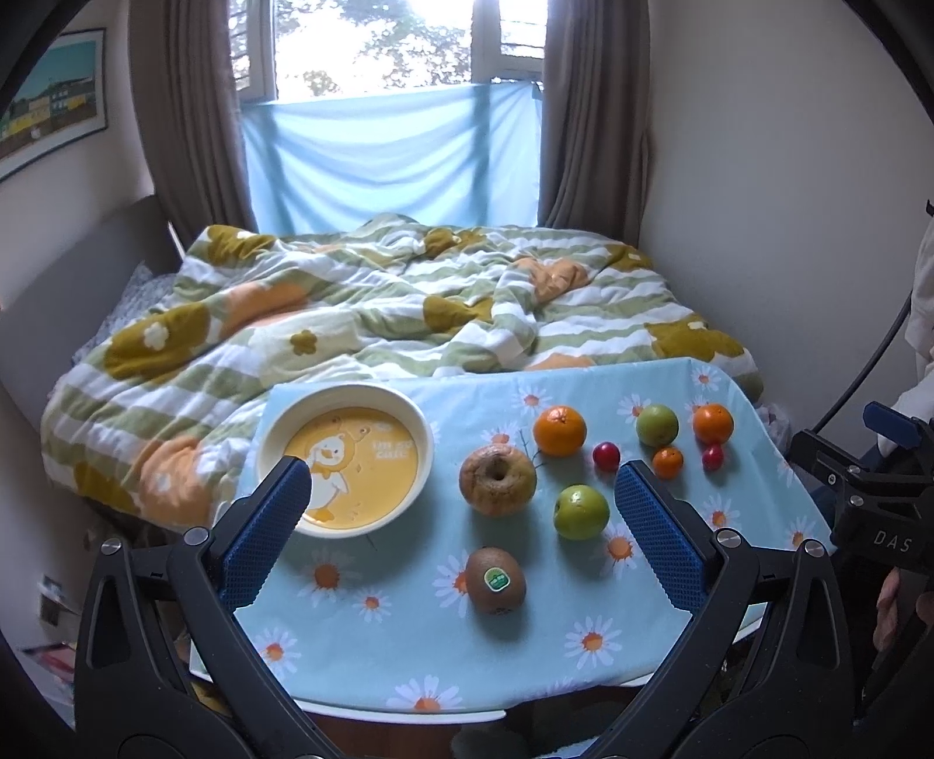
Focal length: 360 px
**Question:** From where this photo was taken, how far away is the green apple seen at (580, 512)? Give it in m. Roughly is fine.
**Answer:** 0.28 meters

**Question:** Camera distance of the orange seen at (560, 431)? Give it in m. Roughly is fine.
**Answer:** 0.36 meters

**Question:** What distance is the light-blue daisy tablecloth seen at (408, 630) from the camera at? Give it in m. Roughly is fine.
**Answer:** 0.24 meters

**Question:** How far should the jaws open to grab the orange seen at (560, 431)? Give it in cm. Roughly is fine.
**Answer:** 6 centimeters

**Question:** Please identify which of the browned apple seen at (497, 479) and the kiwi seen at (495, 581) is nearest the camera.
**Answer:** the kiwi

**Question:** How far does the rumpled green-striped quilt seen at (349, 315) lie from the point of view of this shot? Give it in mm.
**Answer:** 826 millimeters

